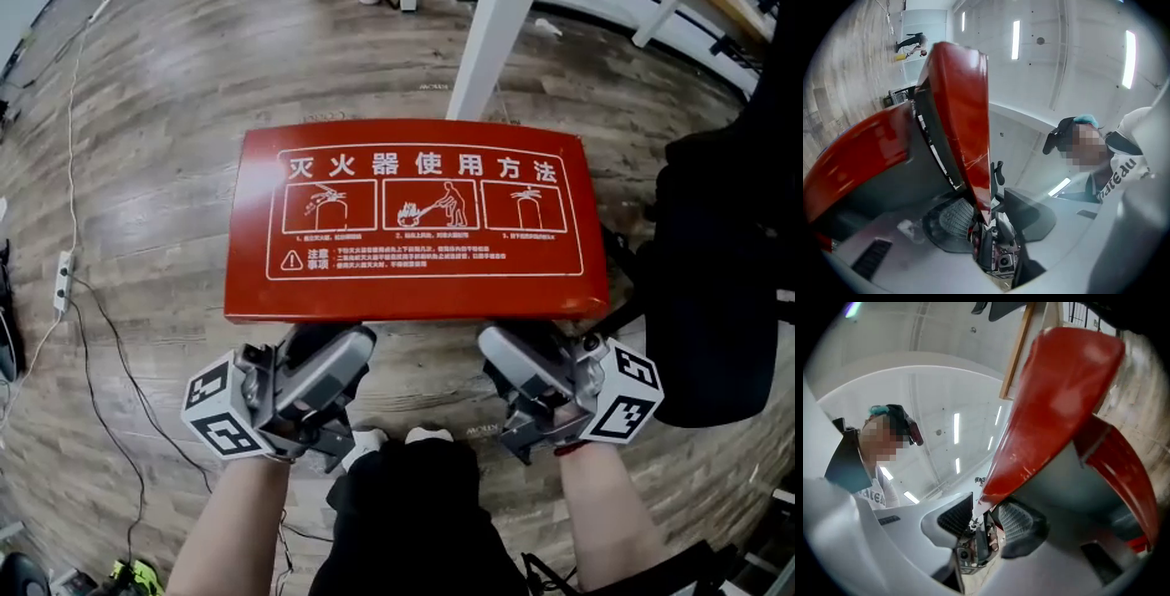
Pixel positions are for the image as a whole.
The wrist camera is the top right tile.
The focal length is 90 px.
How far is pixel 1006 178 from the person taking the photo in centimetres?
526.9

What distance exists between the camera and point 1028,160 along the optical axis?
3540 millimetres

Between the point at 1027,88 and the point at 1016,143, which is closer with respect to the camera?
the point at 1027,88

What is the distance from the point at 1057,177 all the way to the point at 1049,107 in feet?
8.312

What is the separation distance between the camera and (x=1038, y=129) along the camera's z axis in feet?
4.970

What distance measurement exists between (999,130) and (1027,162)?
198.9 cm

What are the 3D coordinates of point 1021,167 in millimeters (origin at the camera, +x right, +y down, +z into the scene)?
(1636, 1061, 4004)

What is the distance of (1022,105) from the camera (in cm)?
279.6

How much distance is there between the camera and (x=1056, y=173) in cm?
265.6

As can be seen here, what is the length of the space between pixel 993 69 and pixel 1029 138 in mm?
3393

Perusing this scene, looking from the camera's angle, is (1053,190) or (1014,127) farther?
(1014,127)

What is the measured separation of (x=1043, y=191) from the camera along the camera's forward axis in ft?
11.252

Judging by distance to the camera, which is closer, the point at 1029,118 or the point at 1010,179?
the point at 1029,118

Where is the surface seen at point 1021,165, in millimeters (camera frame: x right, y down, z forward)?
(1614, 936, 3961)

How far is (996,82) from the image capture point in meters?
3.286

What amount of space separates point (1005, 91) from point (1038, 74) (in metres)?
1.443

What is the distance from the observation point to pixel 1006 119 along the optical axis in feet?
11.999
